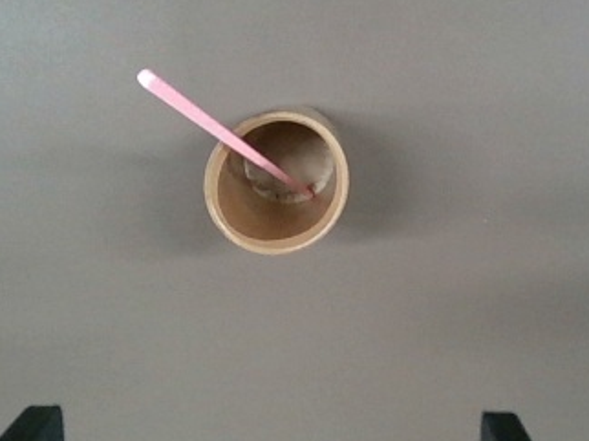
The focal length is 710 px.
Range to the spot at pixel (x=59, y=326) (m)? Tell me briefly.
The depth is 0.560 m.

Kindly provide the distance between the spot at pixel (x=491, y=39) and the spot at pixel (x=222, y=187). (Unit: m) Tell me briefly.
Approximately 0.229 m.

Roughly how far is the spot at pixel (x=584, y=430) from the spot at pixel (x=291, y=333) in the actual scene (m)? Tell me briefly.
That's roughly 0.243 m.

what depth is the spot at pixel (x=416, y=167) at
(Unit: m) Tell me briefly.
Somewhere near 0.520 m.

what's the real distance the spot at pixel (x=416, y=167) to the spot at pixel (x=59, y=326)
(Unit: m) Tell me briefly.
Close to 0.299 m.

